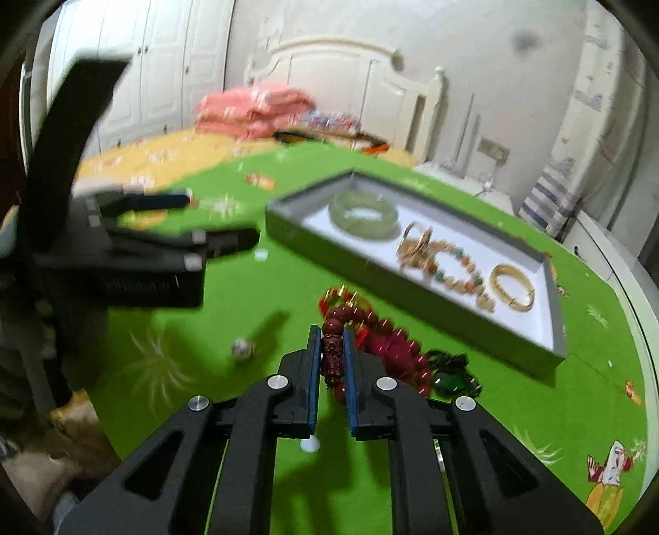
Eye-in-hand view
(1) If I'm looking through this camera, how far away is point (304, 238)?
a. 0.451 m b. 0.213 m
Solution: b
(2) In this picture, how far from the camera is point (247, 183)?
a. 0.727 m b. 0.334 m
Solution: b
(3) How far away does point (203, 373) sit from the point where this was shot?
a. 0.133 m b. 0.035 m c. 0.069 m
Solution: a
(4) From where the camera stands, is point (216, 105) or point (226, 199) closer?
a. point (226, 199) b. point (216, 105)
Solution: a
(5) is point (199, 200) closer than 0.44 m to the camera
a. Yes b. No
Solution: a
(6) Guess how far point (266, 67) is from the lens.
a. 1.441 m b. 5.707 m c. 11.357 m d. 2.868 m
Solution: a
